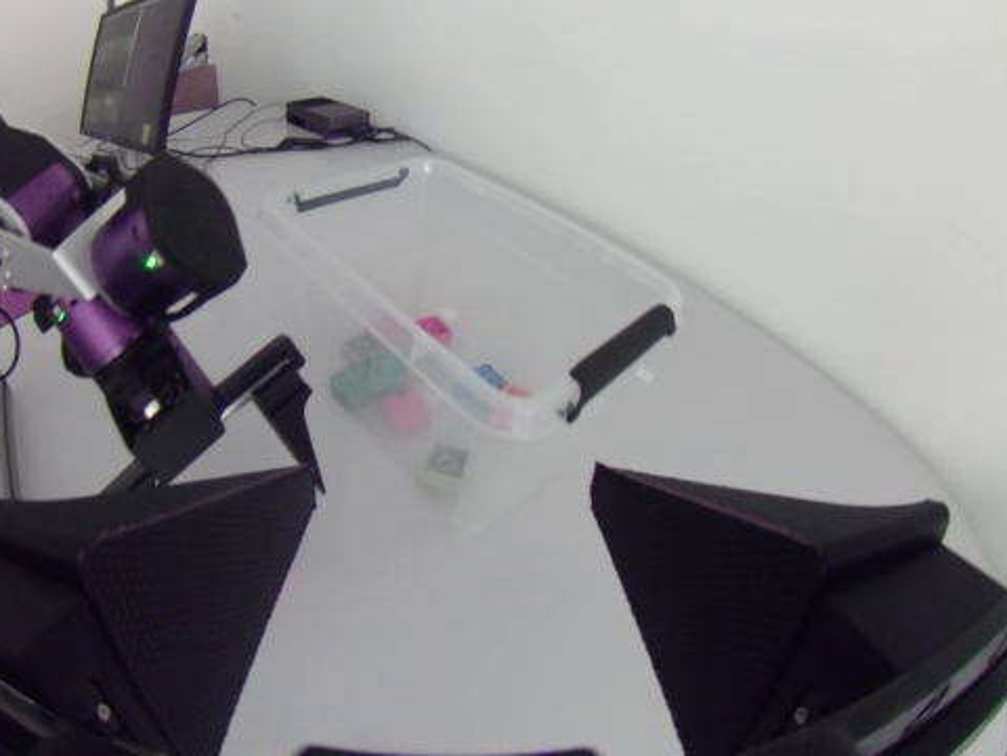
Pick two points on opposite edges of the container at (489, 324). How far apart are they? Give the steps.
Real size: about 23.8 cm
Opposite edges: (346, 412), (525, 198)
Size in pixels = sqrt((525 - 346)^2 + (412 - 198)^2) = 279 px
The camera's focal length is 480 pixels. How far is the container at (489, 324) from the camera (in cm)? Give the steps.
Depth = focal length * real size / size in pixels = 480 * 23.8 / 279 = 40.9 cm
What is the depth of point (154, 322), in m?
0.206
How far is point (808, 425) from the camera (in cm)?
47.4
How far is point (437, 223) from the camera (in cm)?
45.3
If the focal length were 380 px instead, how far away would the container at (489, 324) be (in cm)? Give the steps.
Depth = focal length * real size / size in pixels = 380 * 23.8 / 279 = 32.4 cm
